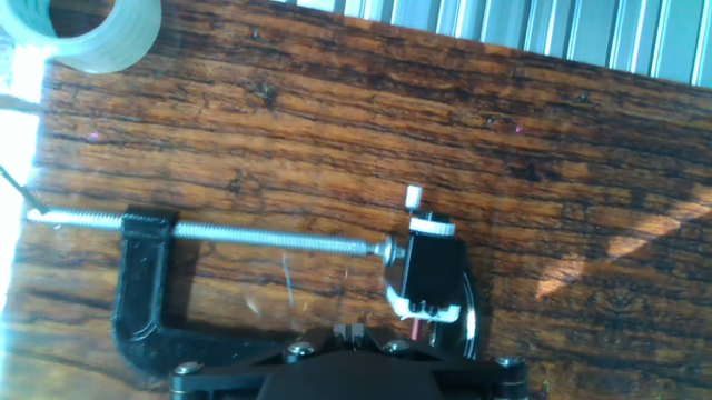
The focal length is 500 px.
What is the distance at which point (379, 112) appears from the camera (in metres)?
0.429

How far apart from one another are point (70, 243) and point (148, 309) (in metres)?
0.085

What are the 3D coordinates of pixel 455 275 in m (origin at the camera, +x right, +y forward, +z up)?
(0.068, 0.353, -0.056)

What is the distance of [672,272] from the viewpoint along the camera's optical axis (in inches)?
17.82

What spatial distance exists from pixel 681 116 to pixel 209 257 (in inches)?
16.96

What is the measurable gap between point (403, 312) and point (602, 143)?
24.3 centimetres

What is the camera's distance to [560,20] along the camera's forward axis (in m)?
0.441

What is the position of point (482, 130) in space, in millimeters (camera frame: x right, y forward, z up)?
(107, 437, 56)

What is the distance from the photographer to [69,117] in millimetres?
408

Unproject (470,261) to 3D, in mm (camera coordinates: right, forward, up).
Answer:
(96, 437, -58)

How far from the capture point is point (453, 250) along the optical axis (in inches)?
13.92

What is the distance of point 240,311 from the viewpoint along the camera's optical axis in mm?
421

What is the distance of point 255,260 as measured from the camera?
0.421 meters

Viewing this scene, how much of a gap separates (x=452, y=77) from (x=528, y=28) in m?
0.080

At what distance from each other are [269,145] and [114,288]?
0.567 ft

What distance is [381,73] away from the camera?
42.8 centimetres

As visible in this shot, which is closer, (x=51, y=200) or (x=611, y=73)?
(x=51, y=200)

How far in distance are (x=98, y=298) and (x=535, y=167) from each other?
1.260ft

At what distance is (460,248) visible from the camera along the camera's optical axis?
35.5 centimetres

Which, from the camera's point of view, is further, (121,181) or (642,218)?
(642,218)

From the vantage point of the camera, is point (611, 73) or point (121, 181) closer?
point (121, 181)
